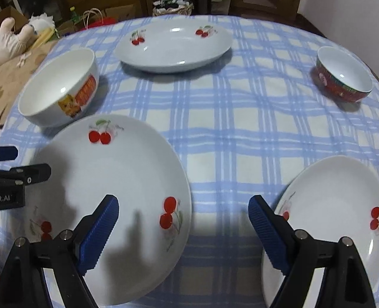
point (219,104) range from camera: 20.4 cm.
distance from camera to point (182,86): 21.9 cm.
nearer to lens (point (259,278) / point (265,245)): Point (265,245).
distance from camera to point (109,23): 71.8 cm.
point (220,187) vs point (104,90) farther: Point (104,90).
